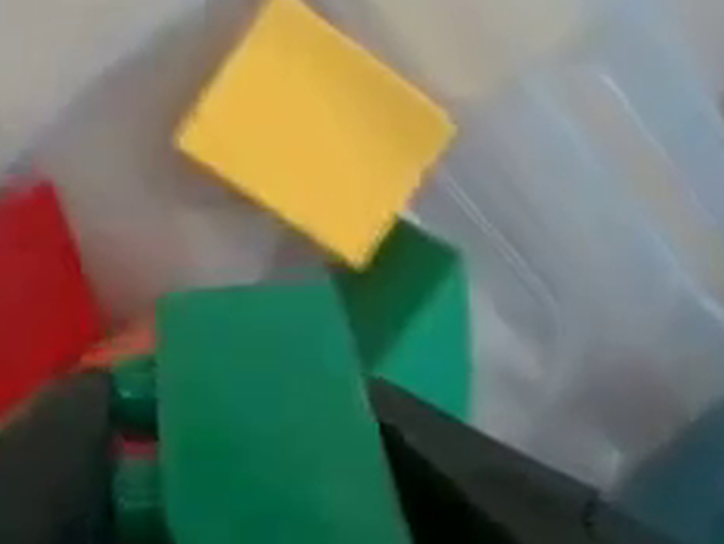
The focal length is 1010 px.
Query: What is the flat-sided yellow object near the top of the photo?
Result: It appears to be a yellow toy block.
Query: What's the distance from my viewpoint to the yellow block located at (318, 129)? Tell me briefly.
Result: The camera is separated from the yellow block located at (318, 129) by 16.6 centimetres.
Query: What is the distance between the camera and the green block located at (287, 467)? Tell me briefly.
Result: In this image, the depth of the green block located at (287, 467) is roughly 8.5 centimetres.
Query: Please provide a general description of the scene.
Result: The photo is a blurry close-up of several brightly coloured, block-like pieces. Dark gripper fingers are visible along the lower part of the view. The background is pale and appears to include translucent, shiny plastic.
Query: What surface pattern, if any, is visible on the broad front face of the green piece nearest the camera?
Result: None; it is plain and smooth.
